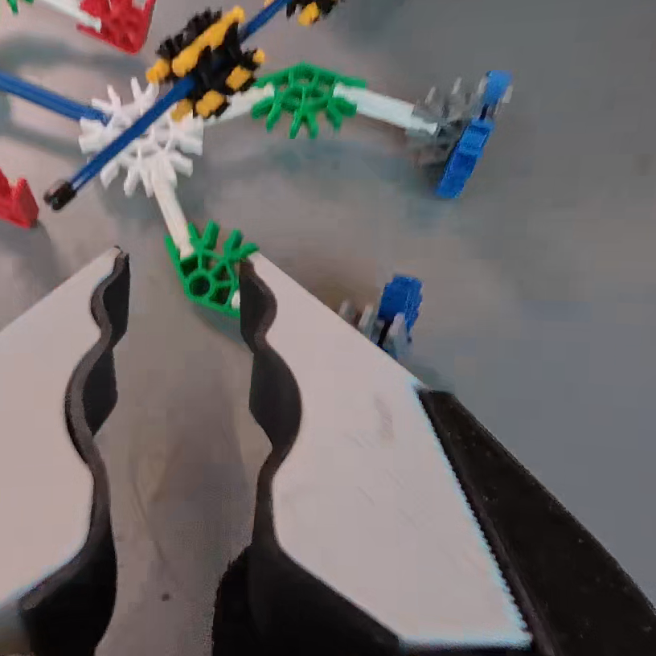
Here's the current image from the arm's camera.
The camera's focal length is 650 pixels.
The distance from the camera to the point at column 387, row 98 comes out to 21.1 cm.
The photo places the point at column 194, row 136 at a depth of 19.7 cm.
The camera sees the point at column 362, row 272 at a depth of 20.2 cm.
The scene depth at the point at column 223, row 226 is 19.8 cm.
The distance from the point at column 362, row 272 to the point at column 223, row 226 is 4.5 cm.
